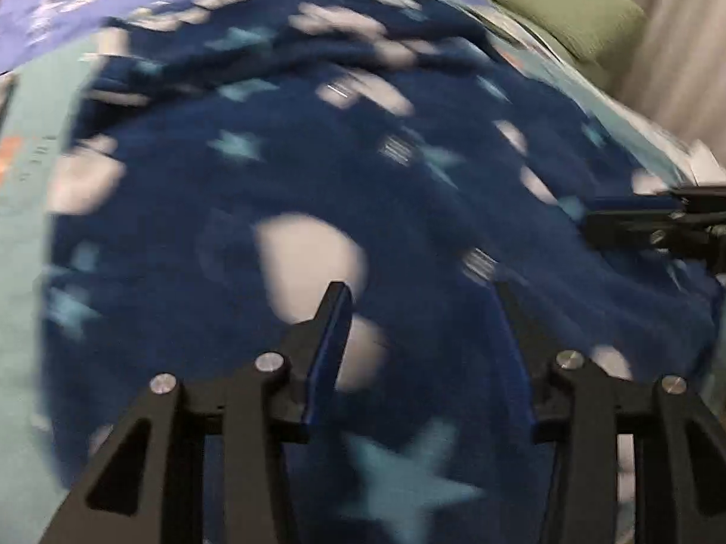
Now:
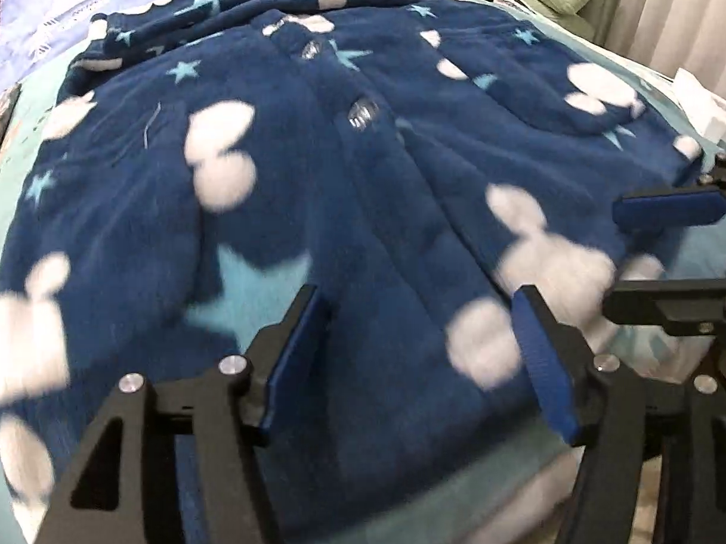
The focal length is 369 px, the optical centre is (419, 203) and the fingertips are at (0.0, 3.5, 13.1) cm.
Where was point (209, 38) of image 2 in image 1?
[253, 90]
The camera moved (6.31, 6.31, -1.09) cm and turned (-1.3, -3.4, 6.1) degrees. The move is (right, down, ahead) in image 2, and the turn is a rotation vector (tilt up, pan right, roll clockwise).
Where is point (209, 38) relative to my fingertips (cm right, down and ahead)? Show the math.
In image 1: (253, 90)
Lens distortion: too large to triangulate
Estimated depth ≈ 23.7 cm
Right of the camera ≈ -16.7 cm
Down from the camera ≈ -13.2 cm
Offset = (right, down, depth) − fingertips = (-16.7, -13.2, 23.7) − (0.0, 3.5, 13.1) = (-16.7, -16.7, 10.6) cm
Would closing now pinch that exact spot? no
